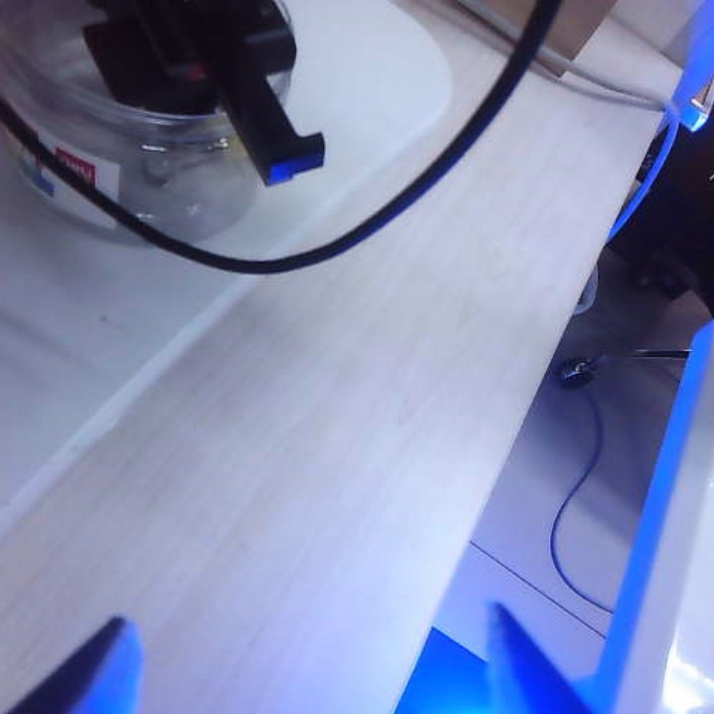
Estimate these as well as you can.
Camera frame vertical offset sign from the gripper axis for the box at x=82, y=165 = Up
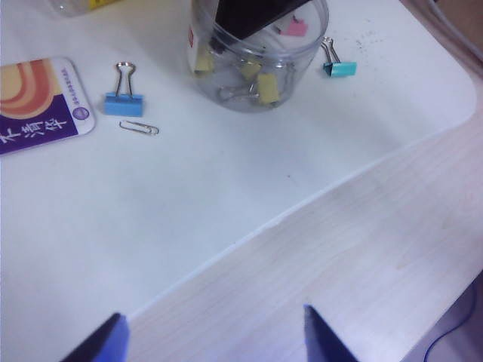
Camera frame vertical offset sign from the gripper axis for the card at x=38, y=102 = Up
